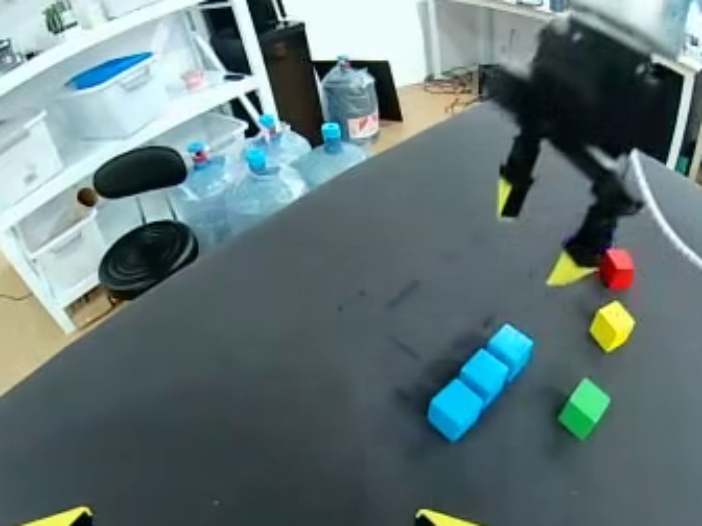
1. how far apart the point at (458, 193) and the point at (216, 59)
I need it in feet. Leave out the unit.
5.2
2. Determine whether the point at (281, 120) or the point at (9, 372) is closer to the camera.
point at (9, 372)
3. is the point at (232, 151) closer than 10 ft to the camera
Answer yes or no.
yes
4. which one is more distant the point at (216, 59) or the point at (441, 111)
point at (441, 111)
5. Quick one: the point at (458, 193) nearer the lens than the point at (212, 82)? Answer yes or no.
yes
